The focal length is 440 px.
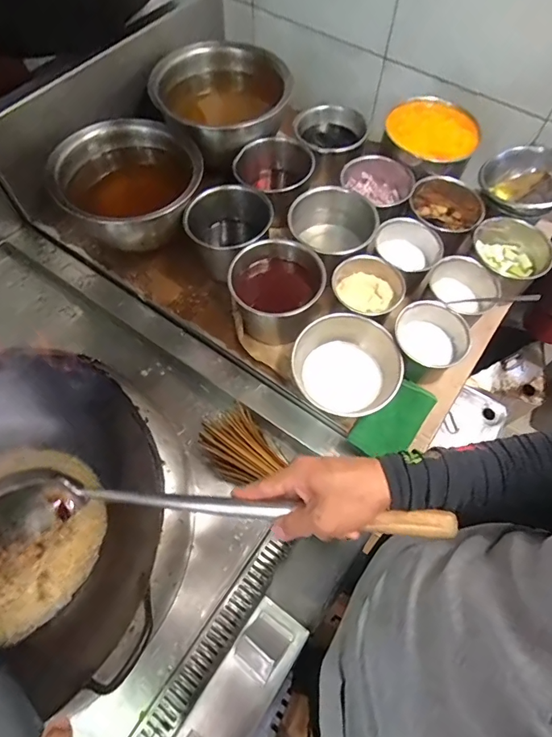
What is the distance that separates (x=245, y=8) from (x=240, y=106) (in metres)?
0.249

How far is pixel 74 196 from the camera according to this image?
861 mm

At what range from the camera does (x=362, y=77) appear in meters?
1.100

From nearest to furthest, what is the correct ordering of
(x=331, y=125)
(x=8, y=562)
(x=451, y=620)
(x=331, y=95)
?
(x=451, y=620)
(x=8, y=562)
(x=331, y=125)
(x=331, y=95)

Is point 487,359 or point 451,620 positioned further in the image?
point 487,359

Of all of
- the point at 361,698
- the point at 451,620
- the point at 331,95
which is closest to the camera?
the point at 451,620

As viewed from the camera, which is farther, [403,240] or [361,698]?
[403,240]

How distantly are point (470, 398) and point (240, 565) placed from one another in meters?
0.812

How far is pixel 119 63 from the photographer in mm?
846

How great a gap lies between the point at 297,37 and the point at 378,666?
1.379 metres

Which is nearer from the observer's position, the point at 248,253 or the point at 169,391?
the point at 248,253

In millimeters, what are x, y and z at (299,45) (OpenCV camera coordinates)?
(62, -866, 1165)

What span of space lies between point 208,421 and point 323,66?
102.1 centimetres

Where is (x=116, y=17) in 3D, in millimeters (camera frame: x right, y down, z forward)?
(-320, -704, 871)

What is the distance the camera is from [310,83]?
4.074 feet

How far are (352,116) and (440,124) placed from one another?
17.5 centimetres

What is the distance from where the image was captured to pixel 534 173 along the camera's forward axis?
80.2 centimetres

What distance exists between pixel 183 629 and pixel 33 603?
0.717 ft

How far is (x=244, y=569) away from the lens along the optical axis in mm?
701

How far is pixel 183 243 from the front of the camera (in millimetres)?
830

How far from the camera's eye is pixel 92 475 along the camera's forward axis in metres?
0.671

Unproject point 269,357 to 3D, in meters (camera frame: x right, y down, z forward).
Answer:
(-0.012, -0.019, 0.771)

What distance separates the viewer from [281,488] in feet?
1.439
